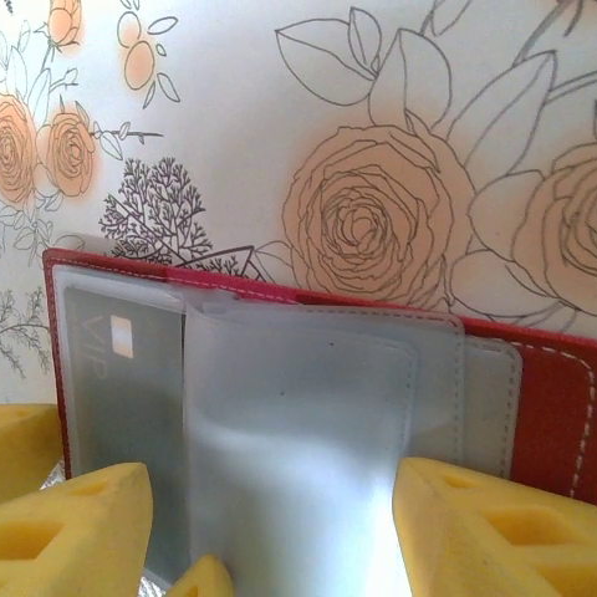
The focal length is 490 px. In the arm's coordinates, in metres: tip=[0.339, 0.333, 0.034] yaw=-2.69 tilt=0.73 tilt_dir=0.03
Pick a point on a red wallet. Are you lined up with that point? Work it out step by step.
Red wallet: pixel (573, 376)
Going straight down, the gripper lands at: (302, 465)
Error right in the picture: about 0.045 m
Error up in the picture: about 0.025 m
Picture right, in the arm's axes = (cos(yaw), sin(yaw)) = (cos(-2.69), sin(-2.69)) = (-0.900, -0.436)
Picture up, in the arm's axes = (-sin(yaw), cos(yaw)) = (0.436, -0.900)
Move = error right * picture right + error up * picture up = 0.045 * (-0.900, -0.436) + 0.025 * (0.436, -0.900) = (-0.030, -0.042) m
Target = tip + move = (0.339, 0.333) + (-0.030, -0.042) = (0.309, 0.291) m
Distance to move = sqrt((-0.030)^2 + (-0.042)^2) = 0.052 m
Lined up (within 0.02 m)? 0.052 >= 0.02, so no
